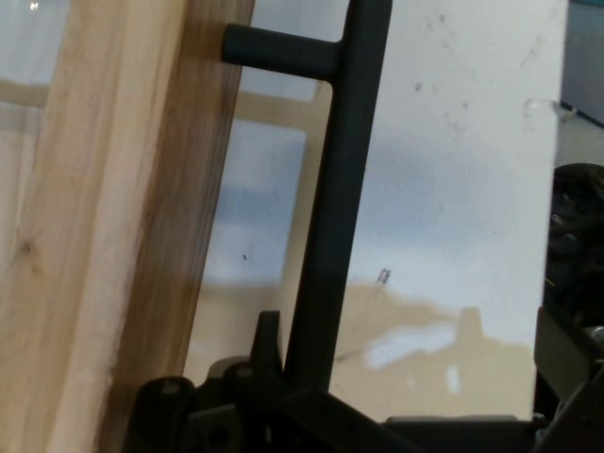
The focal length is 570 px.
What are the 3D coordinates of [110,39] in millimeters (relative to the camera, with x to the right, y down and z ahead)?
(-37, -36, 112)

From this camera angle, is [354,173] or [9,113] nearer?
[354,173]

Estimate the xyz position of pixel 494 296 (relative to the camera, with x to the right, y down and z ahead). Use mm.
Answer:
(86, 32, 258)

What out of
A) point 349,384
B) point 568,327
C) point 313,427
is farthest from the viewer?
point 349,384

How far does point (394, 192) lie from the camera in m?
0.264

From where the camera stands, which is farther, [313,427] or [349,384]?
[349,384]

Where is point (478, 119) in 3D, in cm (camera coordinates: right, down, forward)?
(8.2, -5.0, 26.9)

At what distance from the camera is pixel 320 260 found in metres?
0.166

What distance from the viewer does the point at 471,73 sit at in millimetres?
272

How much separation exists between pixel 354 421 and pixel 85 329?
52 millimetres

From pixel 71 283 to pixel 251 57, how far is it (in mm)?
97

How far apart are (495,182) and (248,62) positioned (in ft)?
0.461

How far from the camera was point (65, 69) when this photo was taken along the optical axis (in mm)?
111

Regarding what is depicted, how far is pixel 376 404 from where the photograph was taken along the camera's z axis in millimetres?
251

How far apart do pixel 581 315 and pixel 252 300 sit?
56.3 cm

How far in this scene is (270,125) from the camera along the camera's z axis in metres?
0.266

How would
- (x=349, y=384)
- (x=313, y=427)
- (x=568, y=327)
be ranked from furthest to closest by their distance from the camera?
(x=349, y=384), (x=568, y=327), (x=313, y=427)

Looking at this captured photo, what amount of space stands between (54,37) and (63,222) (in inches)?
7.81

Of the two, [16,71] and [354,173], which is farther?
[16,71]

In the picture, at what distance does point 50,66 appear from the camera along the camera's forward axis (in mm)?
269

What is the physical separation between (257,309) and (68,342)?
14.9 cm

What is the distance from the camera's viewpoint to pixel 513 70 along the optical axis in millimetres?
273

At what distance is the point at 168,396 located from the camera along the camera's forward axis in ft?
0.383
